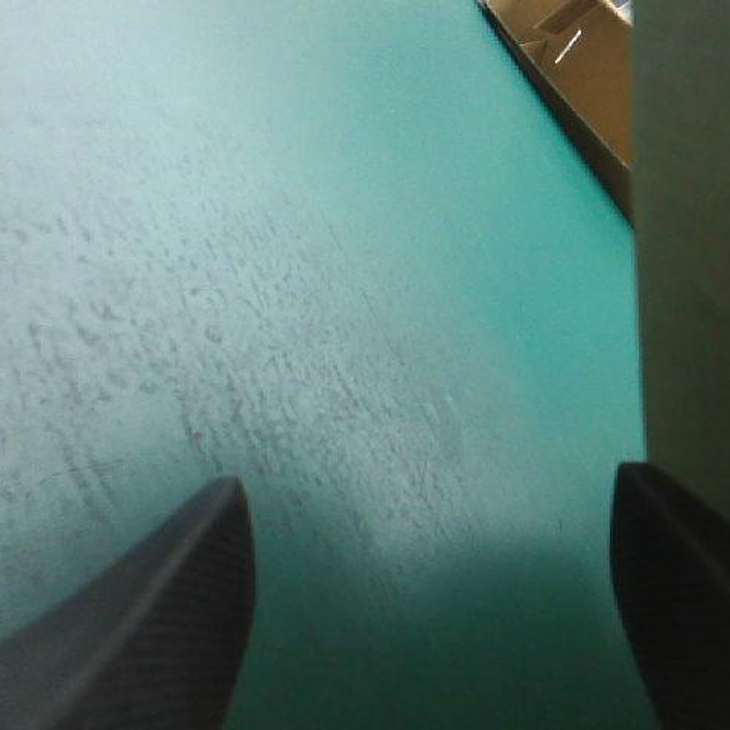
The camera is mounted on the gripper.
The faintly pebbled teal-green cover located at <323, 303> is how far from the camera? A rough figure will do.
43 cm

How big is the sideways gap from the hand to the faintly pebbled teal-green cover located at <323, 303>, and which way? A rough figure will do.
Left: 6 cm

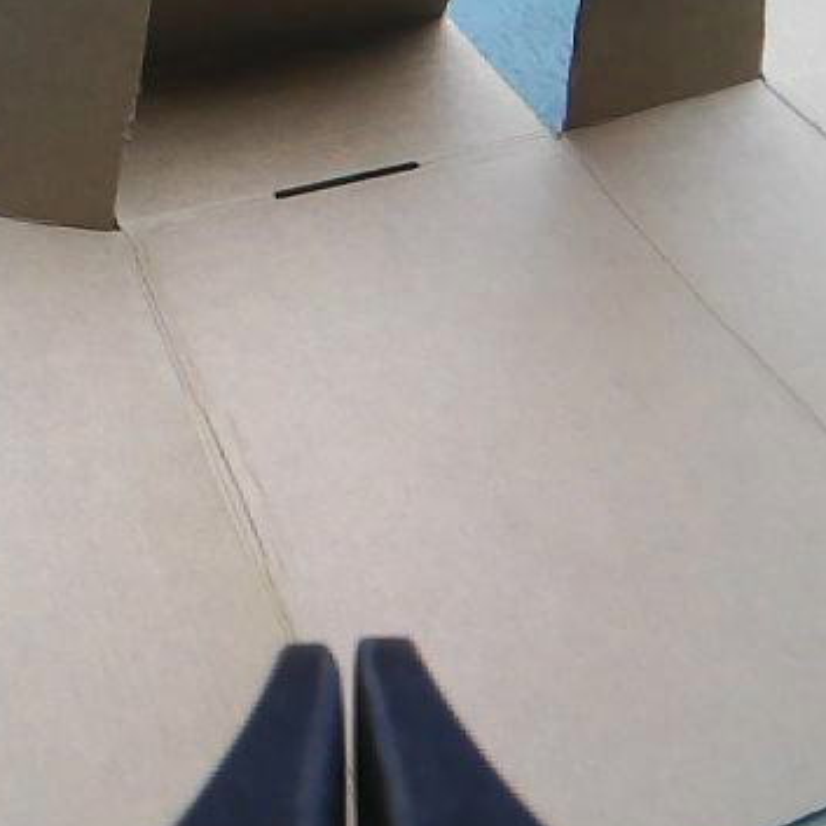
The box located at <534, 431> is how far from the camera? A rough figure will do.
36 cm

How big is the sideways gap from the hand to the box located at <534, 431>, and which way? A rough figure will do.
Right: 6 cm

